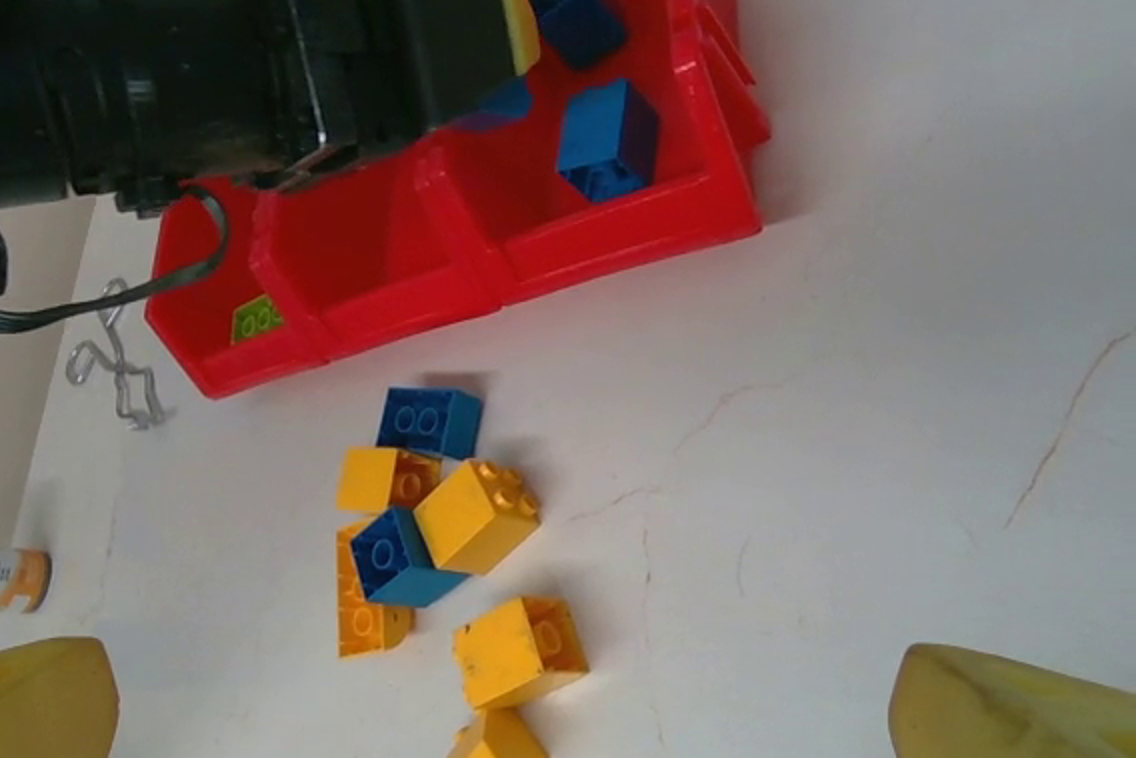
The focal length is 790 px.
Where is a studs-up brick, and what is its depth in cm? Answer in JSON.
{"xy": [391, 559], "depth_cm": 34.2}
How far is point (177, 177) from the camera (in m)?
0.220
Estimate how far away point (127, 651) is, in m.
0.544
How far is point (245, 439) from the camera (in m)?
0.517
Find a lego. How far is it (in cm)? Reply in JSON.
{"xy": [521, 653], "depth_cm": 29.8}
